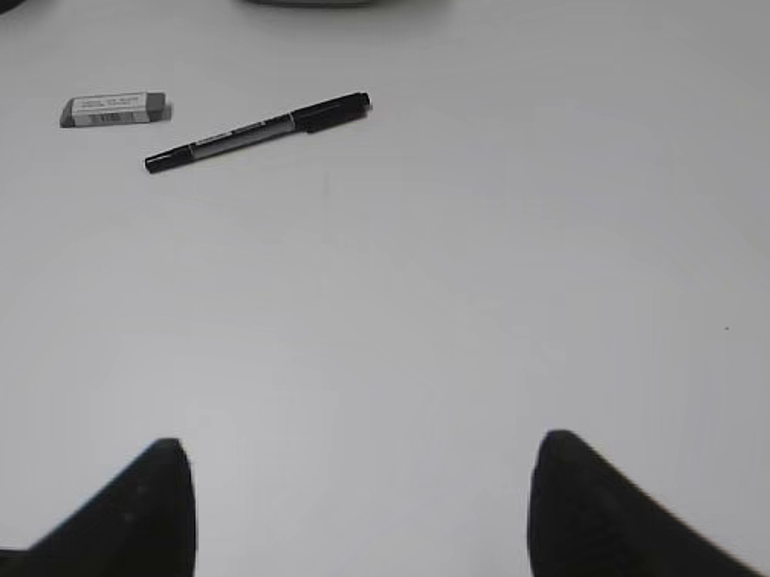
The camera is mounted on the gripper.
Check whether the grey-and-white eraser lies right of the TCP. Yes or no?
No.
How much approach distance remains between the fingertips and the grey-and-white eraser? Don't use digits.
Thirty-seven centimetres.
